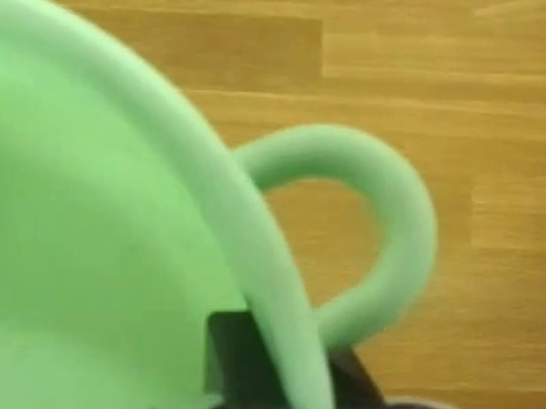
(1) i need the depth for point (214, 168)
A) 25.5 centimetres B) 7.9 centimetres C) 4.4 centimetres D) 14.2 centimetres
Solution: D) 14.2 centimetres
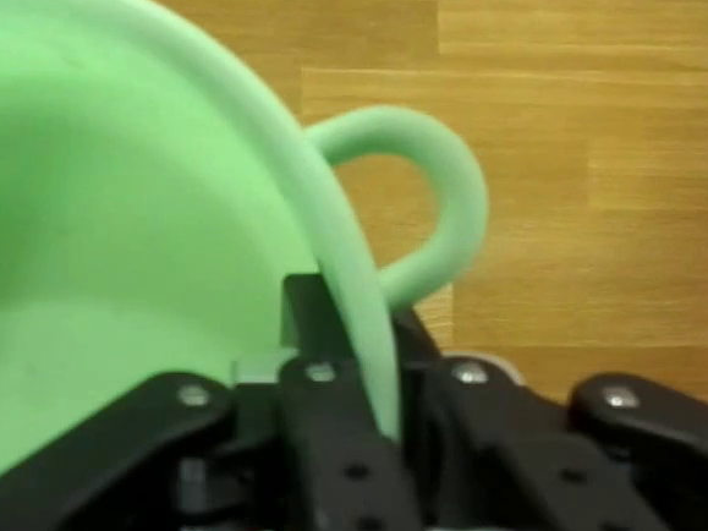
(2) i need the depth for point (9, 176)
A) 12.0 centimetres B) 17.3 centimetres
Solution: B) 17.3 centimetres
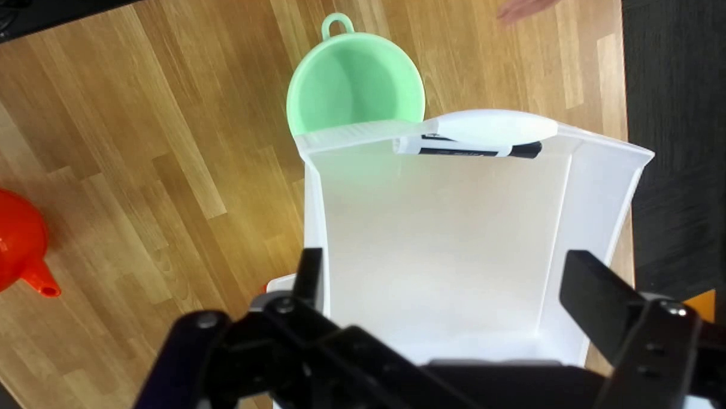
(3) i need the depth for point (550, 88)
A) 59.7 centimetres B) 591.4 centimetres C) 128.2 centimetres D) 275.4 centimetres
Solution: A) 59.7 centimetres
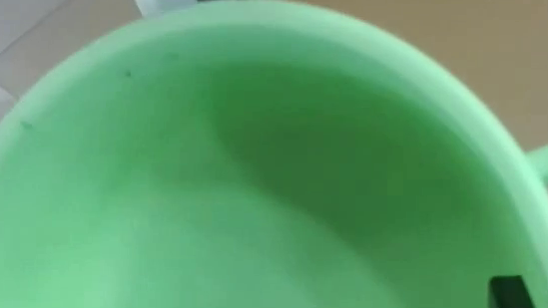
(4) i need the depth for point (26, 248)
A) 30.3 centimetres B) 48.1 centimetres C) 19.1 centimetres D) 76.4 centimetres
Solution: C) 19.1 centimetres
